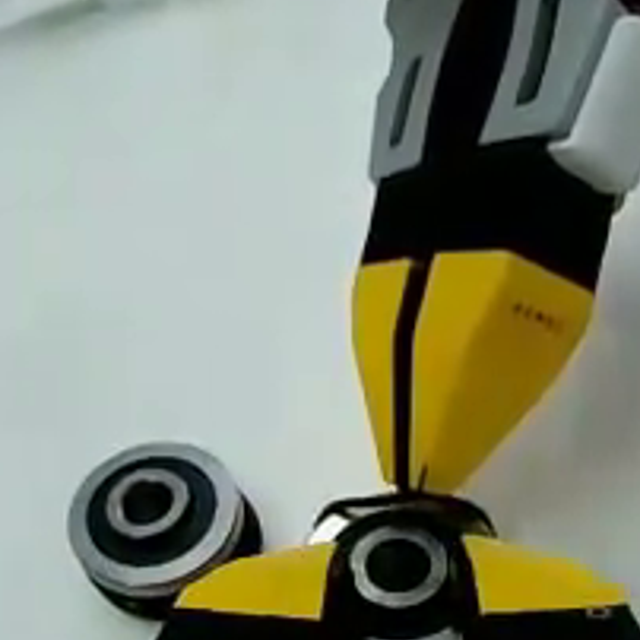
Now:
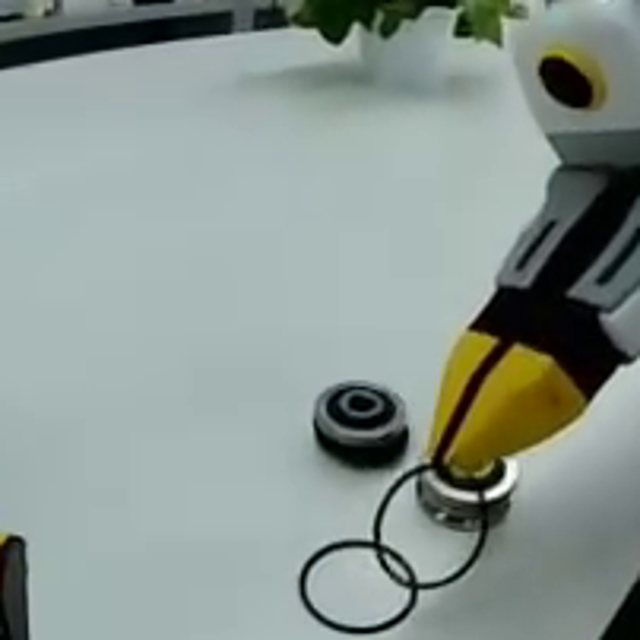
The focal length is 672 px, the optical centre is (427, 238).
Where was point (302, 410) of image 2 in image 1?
[65, 527]
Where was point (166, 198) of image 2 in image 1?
out of view
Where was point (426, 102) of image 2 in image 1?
[168, 12]
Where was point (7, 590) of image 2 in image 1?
on the gripper
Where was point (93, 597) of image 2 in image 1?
out of view
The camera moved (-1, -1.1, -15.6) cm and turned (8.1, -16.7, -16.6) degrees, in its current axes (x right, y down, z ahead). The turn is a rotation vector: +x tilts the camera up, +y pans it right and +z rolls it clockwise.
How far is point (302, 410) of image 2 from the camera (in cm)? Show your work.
Same point in image 1: (65, 527)
Lens distortion: too large to triangulate
Depth: about 31.3 cm
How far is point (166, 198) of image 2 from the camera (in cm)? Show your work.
Same point in image 1: out of view, so can't triangulate
Depth: about 53.5 cm
